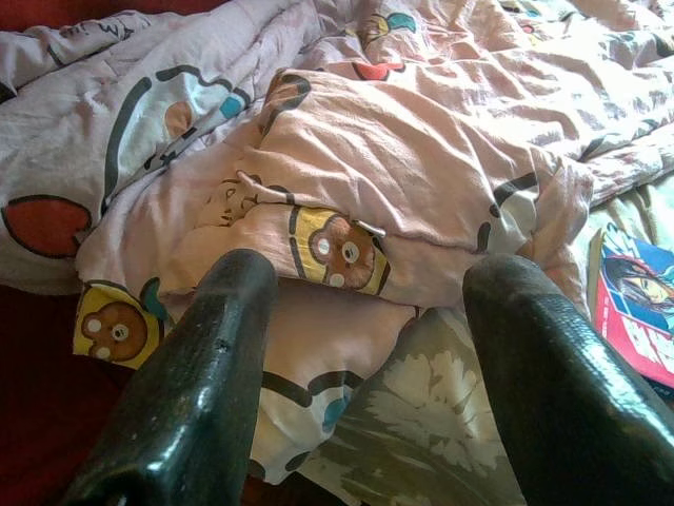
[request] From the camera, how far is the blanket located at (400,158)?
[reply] 29.6 cm
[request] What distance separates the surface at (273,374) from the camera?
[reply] 28.0 cm
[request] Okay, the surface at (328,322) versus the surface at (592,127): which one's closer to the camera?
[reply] the surface at (328,322)
